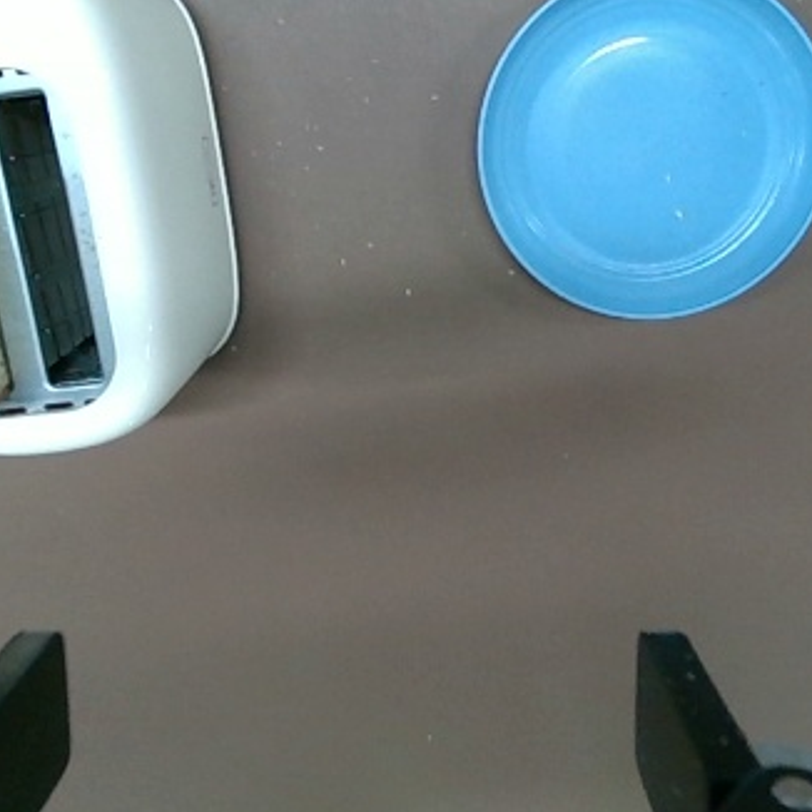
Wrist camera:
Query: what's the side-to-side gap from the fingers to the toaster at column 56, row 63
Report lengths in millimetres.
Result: From here, 140 mm left.
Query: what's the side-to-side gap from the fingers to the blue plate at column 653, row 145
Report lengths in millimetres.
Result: From here, 146 mm right.
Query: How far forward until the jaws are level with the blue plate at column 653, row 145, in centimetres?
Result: The blue plate at column 653, row 145 is 40.2 cm ahead.
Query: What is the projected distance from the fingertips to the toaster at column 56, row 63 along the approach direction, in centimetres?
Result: Around 24.7 cm forward.
